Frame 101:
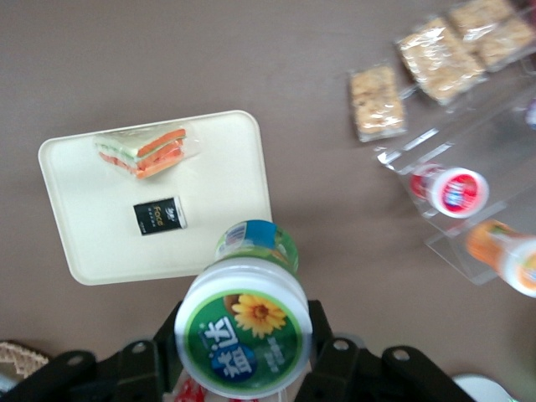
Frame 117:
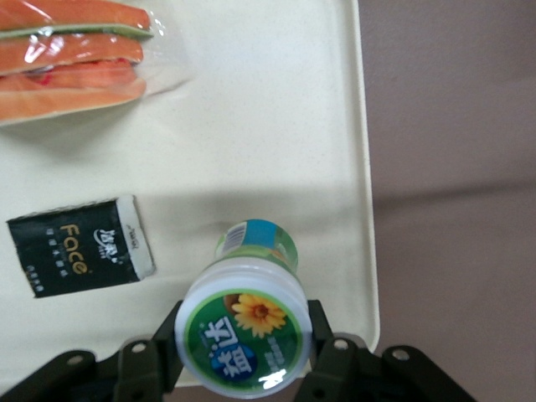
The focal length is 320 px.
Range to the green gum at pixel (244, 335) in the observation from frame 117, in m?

0.124 m.

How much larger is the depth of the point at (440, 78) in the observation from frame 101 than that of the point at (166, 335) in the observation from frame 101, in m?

0.335 m.

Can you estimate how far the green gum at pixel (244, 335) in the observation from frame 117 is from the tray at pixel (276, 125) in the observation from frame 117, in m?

0.126 m.

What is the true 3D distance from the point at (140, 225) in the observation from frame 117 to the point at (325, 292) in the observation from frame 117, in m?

0.135 m.

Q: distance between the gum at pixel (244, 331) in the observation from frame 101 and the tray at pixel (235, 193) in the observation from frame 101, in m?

0.427 m.

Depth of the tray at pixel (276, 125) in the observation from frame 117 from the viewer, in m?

0.201 m.

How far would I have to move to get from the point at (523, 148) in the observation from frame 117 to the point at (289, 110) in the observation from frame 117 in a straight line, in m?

0.148 m.

